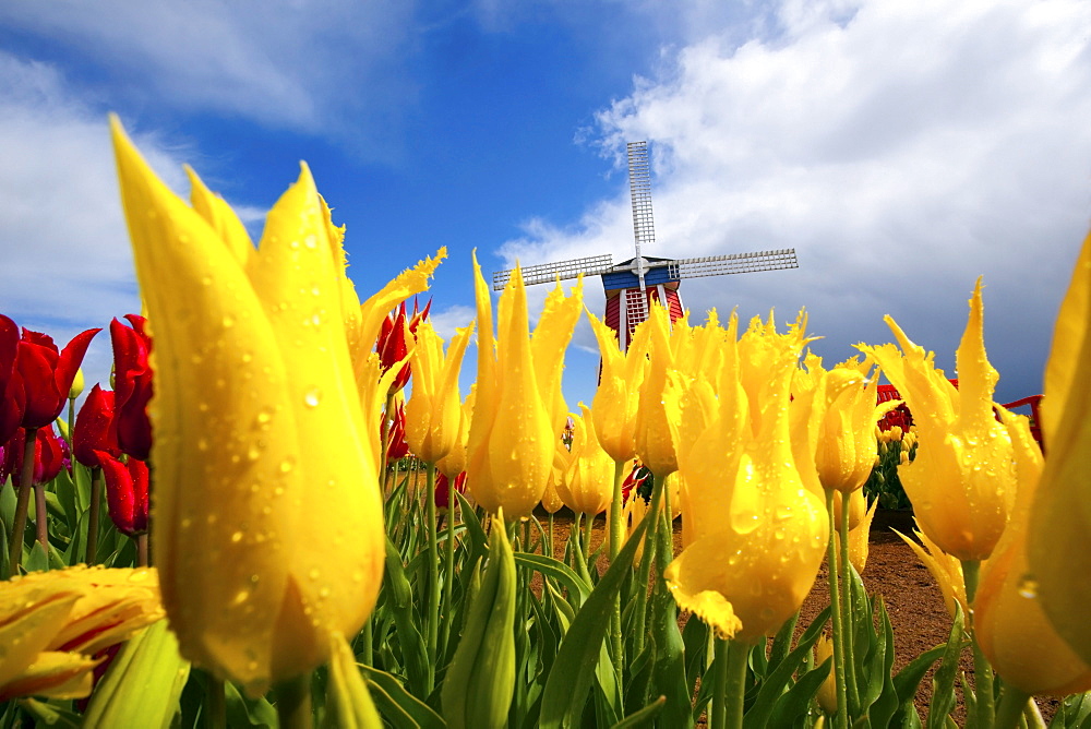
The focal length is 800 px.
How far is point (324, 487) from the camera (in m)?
0.14
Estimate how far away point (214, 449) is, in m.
0.13
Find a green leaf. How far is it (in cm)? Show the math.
Pixel: (405, 621)
Opposite edges: (386, 537), (422, 695)
Size in pixels = √((422 - 386)² + (695 - 537)²) = 162 px
Physical size ≈ 6.7 cm
Distance = focal length × physical size / size in pixels = 800 × 6.7 / 162 = 33.1 cm
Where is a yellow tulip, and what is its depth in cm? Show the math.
Pixel: (256, 433)
Opposite edges: (117, 123), (287, 678)
Size in pixels = √((287 - 117)² + (678 - 123)²) = 580 px
Physical size ≈ 9.7 cm
Distance = focal length × physical size / size in pixels = 800 × 9.7 / 580 = 13.4 cm
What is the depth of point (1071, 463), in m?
0.13
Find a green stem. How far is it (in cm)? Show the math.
Pixel: (613, 554)
Opposite edges: (618, 461), (618, 694)
Size in pixels = 694 - 461 = 233 px
Physical size ≈ 10.3 cm
Distance = focal length × physical size / size in pixels = 800 × 10.3 / 233 = 35.4 cm
